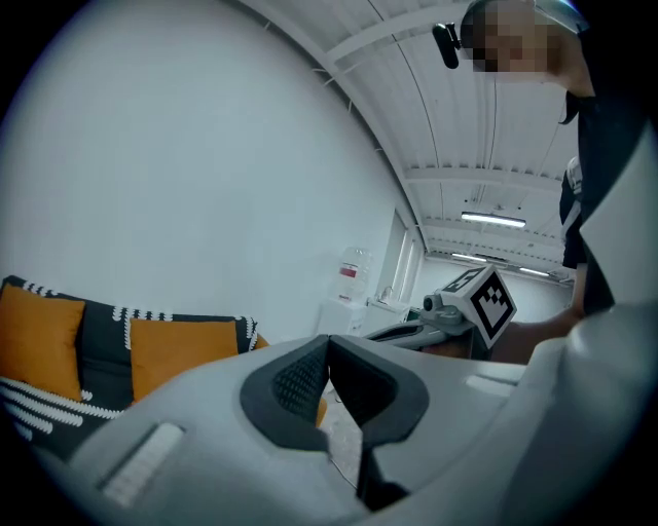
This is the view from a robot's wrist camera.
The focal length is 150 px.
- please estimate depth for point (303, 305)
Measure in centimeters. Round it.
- approximately 117 centimeters
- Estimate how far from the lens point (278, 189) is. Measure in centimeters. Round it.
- approximately 79 centimeters
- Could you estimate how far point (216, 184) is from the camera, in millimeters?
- approximately 561 millimeters
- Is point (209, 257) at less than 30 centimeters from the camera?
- nope
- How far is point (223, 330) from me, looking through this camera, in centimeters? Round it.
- approximately 59 centimeters
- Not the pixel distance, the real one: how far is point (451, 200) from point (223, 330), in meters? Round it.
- approximately 3.55 meters
